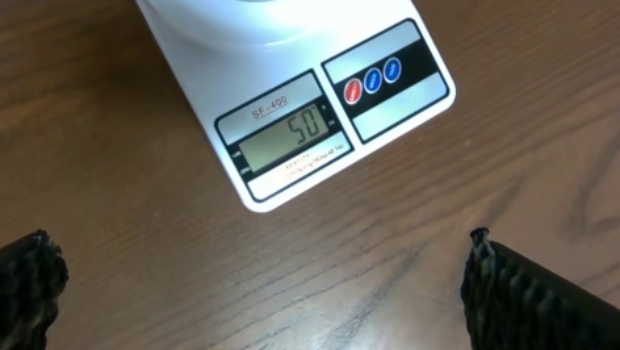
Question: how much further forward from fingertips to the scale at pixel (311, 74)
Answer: 17.0 centimeters

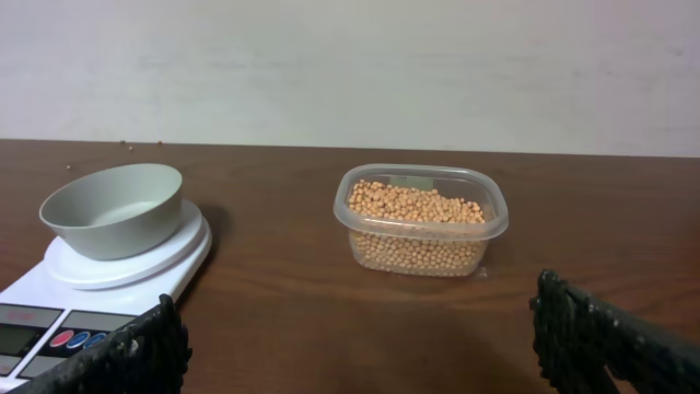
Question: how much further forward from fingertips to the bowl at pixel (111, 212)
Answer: 26.4 centimeters

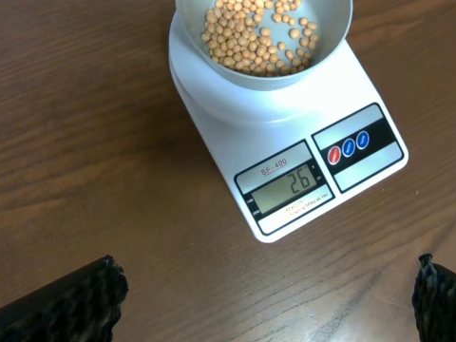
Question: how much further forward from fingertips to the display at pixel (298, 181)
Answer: 15.4 centimeters

